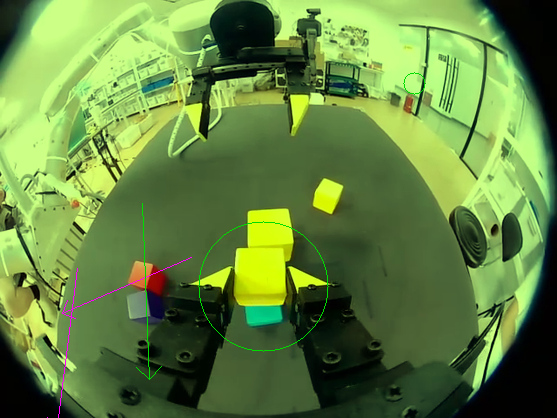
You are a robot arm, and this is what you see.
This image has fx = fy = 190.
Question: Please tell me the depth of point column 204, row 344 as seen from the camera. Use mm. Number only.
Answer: 45

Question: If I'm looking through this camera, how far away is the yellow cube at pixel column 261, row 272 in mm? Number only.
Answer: 98

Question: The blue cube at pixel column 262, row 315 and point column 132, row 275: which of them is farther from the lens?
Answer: point column 132, row 275

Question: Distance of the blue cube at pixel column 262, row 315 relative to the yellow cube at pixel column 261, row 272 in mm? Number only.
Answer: 67

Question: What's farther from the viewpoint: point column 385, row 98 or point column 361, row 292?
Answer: point column 385, row 98

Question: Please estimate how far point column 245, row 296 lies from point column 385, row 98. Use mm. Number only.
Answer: 5169

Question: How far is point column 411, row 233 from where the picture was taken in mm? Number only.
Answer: 205

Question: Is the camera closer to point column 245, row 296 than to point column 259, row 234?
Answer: yes

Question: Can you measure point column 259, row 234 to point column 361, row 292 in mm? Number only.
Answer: 140

